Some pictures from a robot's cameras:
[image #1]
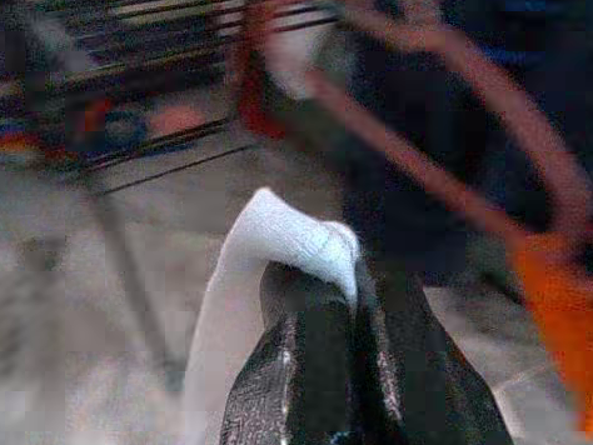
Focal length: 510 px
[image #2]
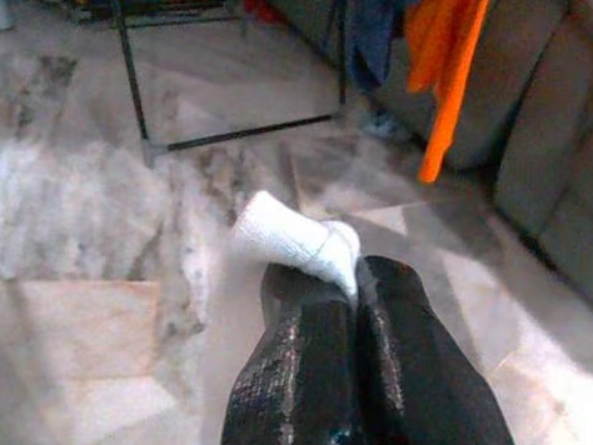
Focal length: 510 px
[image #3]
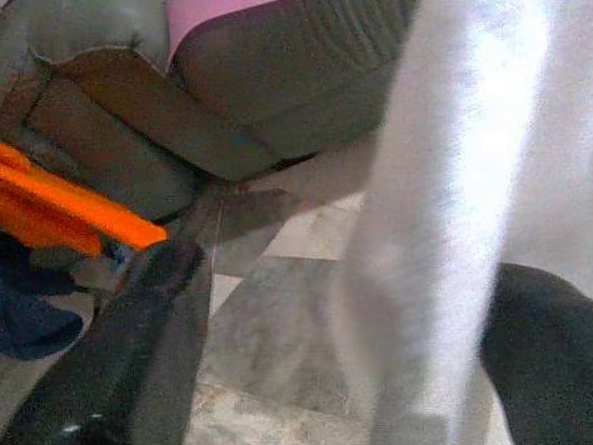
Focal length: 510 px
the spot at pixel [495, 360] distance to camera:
8 centimeters
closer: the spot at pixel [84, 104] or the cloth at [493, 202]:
the cloth at [493, 202]
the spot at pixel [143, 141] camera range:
100 centimeters
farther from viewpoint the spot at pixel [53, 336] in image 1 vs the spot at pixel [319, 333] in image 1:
the spot at pixel [53, 336] in image 1
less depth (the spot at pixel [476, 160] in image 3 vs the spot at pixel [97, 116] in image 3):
the spot at pixel [476, 160] in image 3
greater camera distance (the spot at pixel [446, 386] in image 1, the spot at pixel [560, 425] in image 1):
the spot at pixel [560, 425] in image 1
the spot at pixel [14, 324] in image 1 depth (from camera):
98 centimeters
